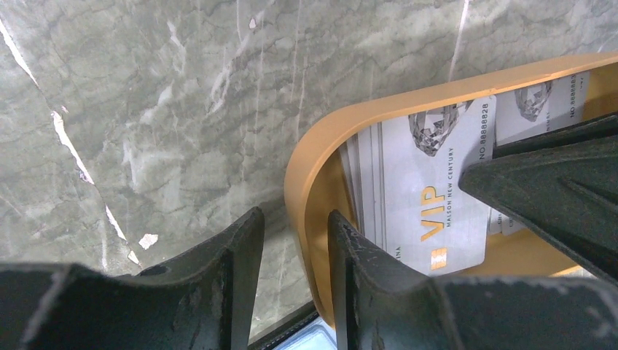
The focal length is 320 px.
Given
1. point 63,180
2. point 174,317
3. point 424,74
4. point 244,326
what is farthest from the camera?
point 424,74

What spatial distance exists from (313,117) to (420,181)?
0.056 meters

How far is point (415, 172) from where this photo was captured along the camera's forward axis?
13.5cm

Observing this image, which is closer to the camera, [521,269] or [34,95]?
[34,95]

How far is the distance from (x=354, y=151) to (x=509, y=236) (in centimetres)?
12.6

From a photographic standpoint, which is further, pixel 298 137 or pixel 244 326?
pixel 298 137

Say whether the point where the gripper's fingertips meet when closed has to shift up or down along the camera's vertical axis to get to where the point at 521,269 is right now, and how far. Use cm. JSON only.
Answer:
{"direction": "down", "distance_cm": 3.2}

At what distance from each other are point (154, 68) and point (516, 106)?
16.9 cm

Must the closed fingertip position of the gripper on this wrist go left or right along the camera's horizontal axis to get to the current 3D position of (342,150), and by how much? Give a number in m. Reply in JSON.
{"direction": "right", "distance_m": 0.020}

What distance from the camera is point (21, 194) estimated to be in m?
0.125

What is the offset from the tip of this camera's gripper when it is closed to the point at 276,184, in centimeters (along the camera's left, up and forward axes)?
(0.9, 1.4, 0.1)

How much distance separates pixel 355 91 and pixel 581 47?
13.4 cm

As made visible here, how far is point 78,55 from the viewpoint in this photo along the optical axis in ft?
0.380

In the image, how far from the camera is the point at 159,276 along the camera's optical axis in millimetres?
70

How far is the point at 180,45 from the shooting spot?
123mm

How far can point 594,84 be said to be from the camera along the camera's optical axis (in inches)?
6.47

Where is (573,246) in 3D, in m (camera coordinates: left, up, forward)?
(-0.100, -0.026, 0.117)

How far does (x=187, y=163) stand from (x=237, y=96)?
36mm

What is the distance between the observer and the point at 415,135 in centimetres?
12.9

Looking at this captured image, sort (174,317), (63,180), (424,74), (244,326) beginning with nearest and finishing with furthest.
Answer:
(174,317), (244,326), (63,180), (424,74)

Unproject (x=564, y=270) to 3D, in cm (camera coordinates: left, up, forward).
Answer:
(-13.1, -4.8, 15.9)

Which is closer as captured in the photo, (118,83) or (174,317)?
(174,317)

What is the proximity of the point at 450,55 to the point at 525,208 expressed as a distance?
79mm

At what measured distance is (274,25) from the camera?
0.425 ft

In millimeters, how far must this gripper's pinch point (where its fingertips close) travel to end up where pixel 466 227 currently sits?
84

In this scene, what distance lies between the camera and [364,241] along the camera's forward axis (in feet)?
0.331

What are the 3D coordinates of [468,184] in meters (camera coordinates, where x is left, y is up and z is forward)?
(-0.071, -0.003, 0.138)
